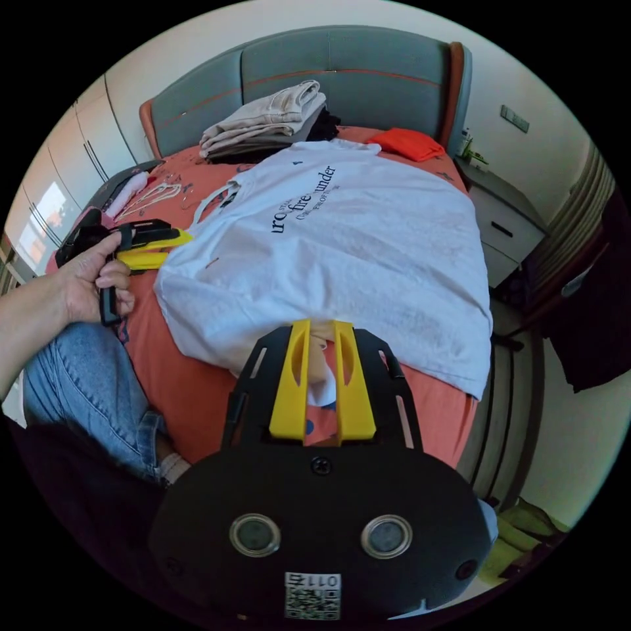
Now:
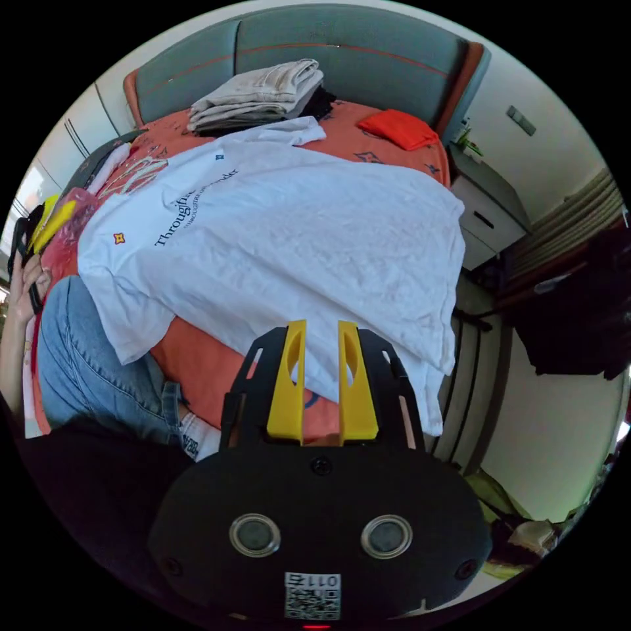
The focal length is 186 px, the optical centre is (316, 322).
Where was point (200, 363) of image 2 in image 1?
[186, 393]
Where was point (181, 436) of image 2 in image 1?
[158, 478]
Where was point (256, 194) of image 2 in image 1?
[263, 204]
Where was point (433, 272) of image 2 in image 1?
[473, 273]
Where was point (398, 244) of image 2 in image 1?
[429, 244]
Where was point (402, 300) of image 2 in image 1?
[446, 306]
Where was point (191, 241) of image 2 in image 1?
[190, 252]
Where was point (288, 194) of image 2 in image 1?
[297, 201]
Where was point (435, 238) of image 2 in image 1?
[466, 237]
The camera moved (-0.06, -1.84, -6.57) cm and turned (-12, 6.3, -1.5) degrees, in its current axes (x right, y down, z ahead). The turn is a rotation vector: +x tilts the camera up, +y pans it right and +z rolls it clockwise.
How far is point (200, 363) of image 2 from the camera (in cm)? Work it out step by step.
In image 1: (186, 393)
Lens distortion: too large to triangulate
Depth ≈ 22.7 cm
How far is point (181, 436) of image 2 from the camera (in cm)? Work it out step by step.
In image 1: (158, 478)
Lens distortion: too large to triangulate
Depth ≈ 18.6 cm
